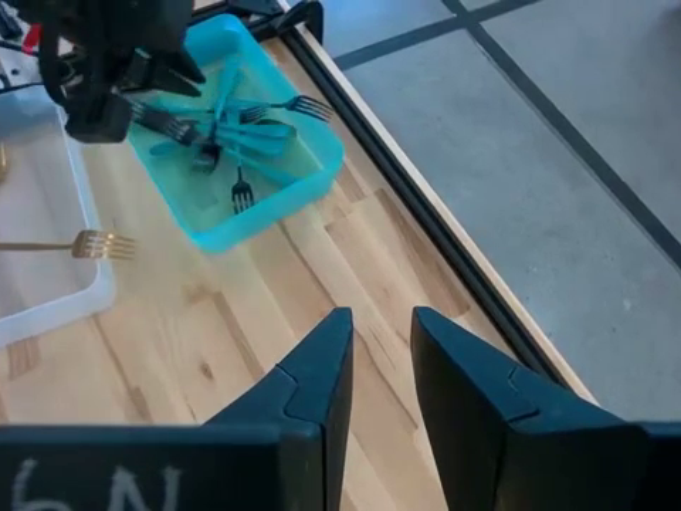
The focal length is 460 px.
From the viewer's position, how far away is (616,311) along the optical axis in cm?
142.5

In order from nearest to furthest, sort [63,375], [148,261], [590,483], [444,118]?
[590,483] → [63,375] → [148,261] → [444,118]

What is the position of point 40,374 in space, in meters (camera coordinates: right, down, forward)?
(-0.285, 0.113, 0.443)

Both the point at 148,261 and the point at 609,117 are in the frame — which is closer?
the point at 148,261

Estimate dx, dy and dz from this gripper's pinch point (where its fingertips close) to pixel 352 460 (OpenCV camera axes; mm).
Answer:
(-1, 172, 320)

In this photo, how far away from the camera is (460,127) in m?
1.690

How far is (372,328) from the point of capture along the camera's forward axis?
18.93 inches

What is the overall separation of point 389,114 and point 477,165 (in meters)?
0.371

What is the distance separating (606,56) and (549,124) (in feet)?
1.611

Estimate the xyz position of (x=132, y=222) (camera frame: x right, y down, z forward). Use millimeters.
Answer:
(-229, -37, 513)

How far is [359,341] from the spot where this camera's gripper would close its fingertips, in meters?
0.373

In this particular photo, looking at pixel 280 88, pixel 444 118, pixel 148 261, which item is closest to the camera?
pixel 148 261

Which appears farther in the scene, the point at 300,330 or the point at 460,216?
the point at 460,216

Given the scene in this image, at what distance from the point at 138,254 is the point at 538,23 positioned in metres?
2.045

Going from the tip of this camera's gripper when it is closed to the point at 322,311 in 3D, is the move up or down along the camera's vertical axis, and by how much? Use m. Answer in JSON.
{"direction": "down", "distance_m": 0.041}

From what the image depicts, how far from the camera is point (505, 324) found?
0.479 meters

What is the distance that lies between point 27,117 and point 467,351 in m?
0.631

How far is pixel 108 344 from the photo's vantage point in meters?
0.459

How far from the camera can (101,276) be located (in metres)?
0.418

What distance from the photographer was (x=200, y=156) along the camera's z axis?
1.794 feet

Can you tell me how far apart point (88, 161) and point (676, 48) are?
7.659 feet

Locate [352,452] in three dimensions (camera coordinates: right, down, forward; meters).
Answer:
(0.012, 0.183, 0.432)

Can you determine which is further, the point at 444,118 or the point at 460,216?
the point at 444,118

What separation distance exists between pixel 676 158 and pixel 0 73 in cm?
200.9

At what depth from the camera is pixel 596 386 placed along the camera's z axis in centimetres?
132.8

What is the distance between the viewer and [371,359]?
0.468 meters

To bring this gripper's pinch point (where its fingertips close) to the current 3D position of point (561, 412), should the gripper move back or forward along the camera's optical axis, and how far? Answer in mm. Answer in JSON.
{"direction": "back", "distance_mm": 48}
